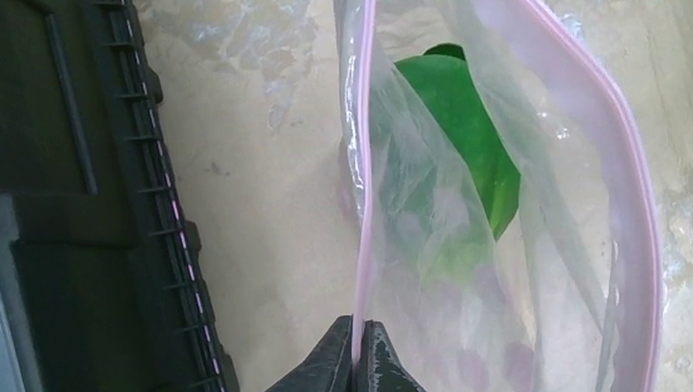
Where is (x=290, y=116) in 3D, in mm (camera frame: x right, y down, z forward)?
(-43, -61, 432)

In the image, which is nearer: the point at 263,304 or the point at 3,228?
the point at 3,228

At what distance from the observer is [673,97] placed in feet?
1.355

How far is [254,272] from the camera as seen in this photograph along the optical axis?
420 millimetres

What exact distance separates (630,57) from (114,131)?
375 mm

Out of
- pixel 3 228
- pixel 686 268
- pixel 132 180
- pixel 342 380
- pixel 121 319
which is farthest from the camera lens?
pixel 686 268

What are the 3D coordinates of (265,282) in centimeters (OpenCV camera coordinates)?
(-6.2, 6.6, 41.8)

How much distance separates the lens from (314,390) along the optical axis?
91 mm

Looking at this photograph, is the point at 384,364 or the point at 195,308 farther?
the point at 195,308

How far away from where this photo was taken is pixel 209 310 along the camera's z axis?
0.316 meters

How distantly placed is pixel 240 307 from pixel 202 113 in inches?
6.01

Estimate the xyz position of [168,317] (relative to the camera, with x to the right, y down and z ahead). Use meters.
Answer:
(-0.096, 0.066, 0.298)

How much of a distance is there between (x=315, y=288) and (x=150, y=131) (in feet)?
0.548

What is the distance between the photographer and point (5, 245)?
22.1 centimetres

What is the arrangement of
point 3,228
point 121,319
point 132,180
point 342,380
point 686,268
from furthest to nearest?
point 686,268 → point 132,180 → point 121,319 → point 3,228 → point 342,380

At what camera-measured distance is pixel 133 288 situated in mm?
287

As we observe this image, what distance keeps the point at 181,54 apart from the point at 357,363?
38.7cm

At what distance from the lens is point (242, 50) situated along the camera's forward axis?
44.0 cm

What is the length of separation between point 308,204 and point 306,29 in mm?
137

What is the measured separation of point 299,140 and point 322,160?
2.4 centimetres

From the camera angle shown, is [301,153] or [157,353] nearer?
[157,353]

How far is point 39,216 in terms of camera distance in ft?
0.766

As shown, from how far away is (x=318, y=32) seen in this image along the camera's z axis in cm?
43.8
